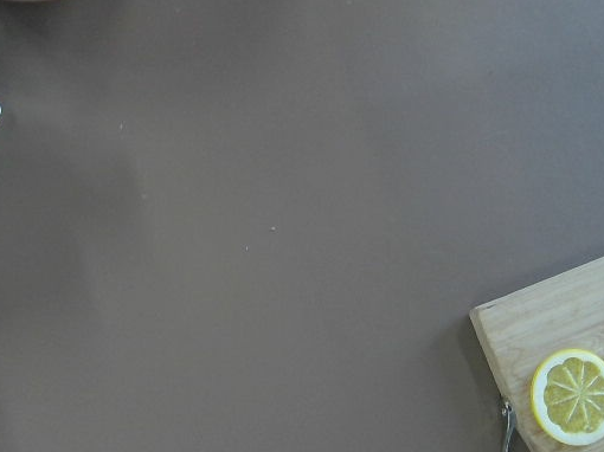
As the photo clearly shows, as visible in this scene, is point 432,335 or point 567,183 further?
point 567,183

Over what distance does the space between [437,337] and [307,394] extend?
0.095 metres

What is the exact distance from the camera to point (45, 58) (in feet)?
1.267

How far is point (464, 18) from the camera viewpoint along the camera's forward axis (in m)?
0.419

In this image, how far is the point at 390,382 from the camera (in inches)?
14.15

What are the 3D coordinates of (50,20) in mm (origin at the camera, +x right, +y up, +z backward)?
(-179, 146, -392)

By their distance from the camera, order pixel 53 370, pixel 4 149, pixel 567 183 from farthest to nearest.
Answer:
1. pixel 567 183
2. pixel 4 149
3. pixel 53 370

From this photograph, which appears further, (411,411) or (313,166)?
(313,166)

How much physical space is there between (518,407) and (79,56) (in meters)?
0.378

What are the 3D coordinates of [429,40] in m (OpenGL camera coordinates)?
(0.093, 0.136, -0.413)

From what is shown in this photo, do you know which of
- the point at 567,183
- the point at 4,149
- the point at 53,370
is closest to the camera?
the point at 53,370

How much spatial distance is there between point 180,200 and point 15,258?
0.113 meters

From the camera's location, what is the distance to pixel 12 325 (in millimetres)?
347

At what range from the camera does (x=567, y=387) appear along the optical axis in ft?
1.140

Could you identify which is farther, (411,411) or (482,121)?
(482,121)

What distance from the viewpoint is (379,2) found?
41.5 centimetres

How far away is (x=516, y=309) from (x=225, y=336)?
0.626ft

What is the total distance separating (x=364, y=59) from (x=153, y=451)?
0.304 meters

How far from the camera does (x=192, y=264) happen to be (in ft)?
1.197

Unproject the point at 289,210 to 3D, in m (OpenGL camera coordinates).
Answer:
(-0.009, 0.011, -0.378)

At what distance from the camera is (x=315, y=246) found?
37.4cm

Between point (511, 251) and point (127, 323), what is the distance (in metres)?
0.264

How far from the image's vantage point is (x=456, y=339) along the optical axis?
0.369 metres
